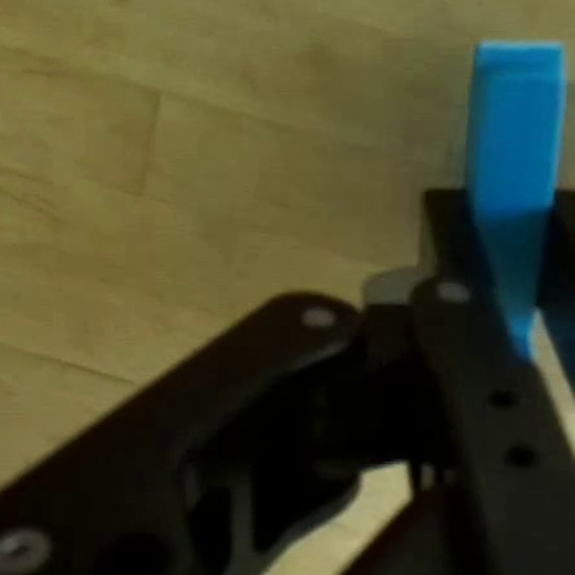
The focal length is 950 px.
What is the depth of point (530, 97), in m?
0.148
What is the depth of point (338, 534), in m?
0.212
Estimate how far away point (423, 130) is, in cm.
17.4
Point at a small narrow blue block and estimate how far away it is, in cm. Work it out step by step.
Position in the image: (515, 132)
Endpoints: (465, 194), (554, 200)
Size in the image = √((554 − 465)² + (200 − 194)²) = 89 px
Actual size ≈ 1.4 cm
Distance = focal length × actual size ÷ size in the image = 950 × 1.4 ÷ 89 = 14.9 cm
